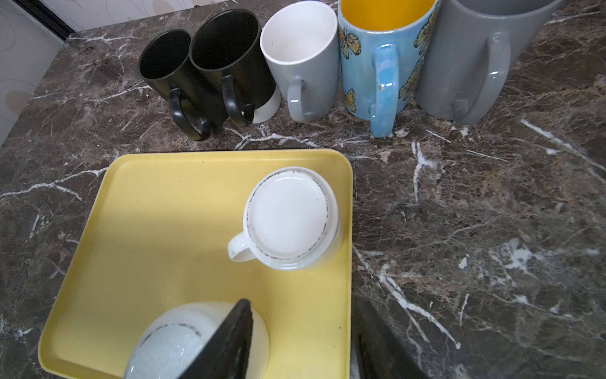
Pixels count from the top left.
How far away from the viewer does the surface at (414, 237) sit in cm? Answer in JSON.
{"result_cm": 22.2}
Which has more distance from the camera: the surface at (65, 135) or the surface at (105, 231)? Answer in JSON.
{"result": "surface at (65, 135)"}
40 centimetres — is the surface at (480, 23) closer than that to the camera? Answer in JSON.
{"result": true}
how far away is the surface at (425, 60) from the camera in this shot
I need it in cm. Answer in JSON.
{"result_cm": 22.5}
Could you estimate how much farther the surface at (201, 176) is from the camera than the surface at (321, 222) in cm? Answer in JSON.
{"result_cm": 14.3}
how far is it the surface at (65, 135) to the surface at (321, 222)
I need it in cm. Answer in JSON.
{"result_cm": 56.1}
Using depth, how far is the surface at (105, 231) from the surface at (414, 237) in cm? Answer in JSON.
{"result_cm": 41.9}
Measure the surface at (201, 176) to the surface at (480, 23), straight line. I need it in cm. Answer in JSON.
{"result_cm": 33.2}
